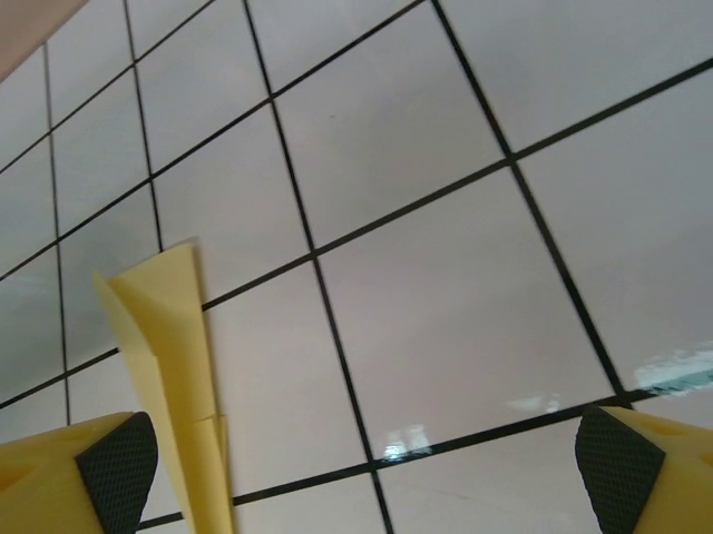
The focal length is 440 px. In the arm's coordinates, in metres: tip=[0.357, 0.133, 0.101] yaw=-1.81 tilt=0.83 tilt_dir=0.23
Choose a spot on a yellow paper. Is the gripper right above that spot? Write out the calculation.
Yellow paper: pixel (152, 300)
Going straight down, the gripper lands at: (470, 409)
Offset right in the image: about -0.181 m
Offset up in the image: about 0.061 m
Image right, in the arm's axes = (cos(yaw), sin(yaw)) = (cos(-1.81), sin(-1.81)) = (-0.237, -0.972)
Image up, in the arm's axes = (-sin(yaw), cos(yaw)) = (0.972, -0.237)
Move = offset right * image right + offset up * image up = -0.181 * (-0.237, -0.972) + 0.061 * (0.972, -0.237) = (0.102, 0.161) m
Target = tip + move = (0.357, 0.133) + (0.102, 0.161) = (0.459, 0.294) m
Distance to move = sqrt(0.102^2 + 0.161^2) = 0.191 m
Lined up (within 0.02 m)? 0.191 >= 0.02, so no
